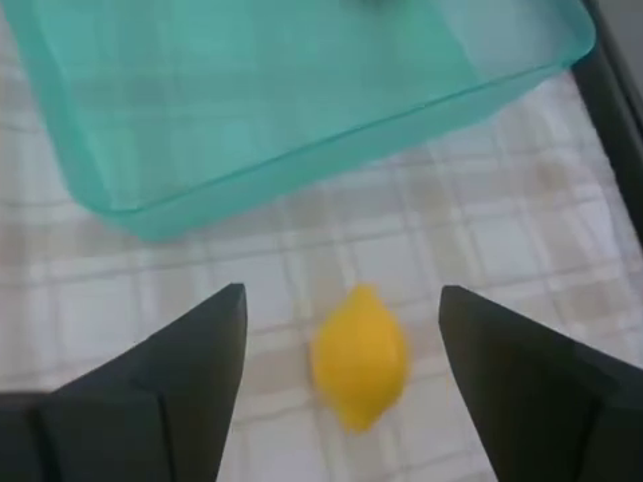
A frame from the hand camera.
the checked cloth at (x=497, y=229) camera depth (cm): 25.8
lens-to-teal tupperware at (x=268, y=93) distance (cm): 24.4
the lemon at (x=359, y=354)-the point at (x=261, y=320) closer to camera: lemon at (x=359, y=354)
camera-to-point at (x=12, y=178) distance (cm): 19.0
lens-to-point at (x=229, y=388) distance (cm): 9.1
line length the lemon at (x=359, y=354) to the teal tupperware at (x=268, y=93) (cm): 15.3
point-to-point distance the point at (x=261, y=320)–the point at (x=249, y=391) (cm): 3.3
camera depth of the point at (x=290, y=267) (cm): 22.0
